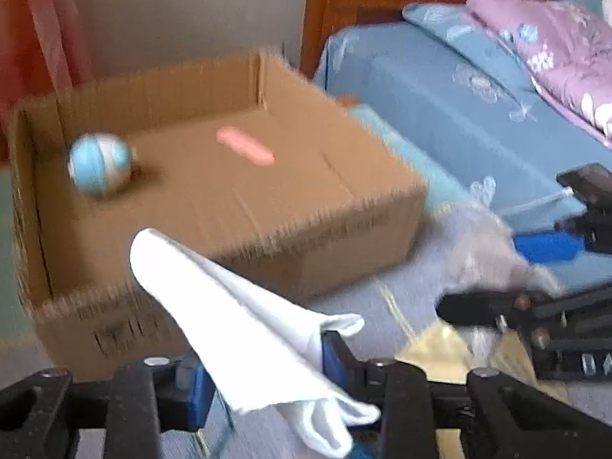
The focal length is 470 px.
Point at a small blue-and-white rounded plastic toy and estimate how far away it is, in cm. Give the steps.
Position in the image: (98, 158)
Opposite edges: (100, 133), (100, 195)
Span in the image = 195 − 133 = 62 px
True span ≈ 4.8 cm
Distance = focal length × true span / span in the image = 470 × 4.8 / 62 = 36.4 cm
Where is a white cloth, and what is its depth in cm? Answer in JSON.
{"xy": [257, 345], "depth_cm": 12.7}
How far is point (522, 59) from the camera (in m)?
0.89
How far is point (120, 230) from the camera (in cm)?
33.8
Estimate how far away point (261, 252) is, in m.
0.25
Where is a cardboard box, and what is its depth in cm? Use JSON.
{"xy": [331, 212], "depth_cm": 26.3}
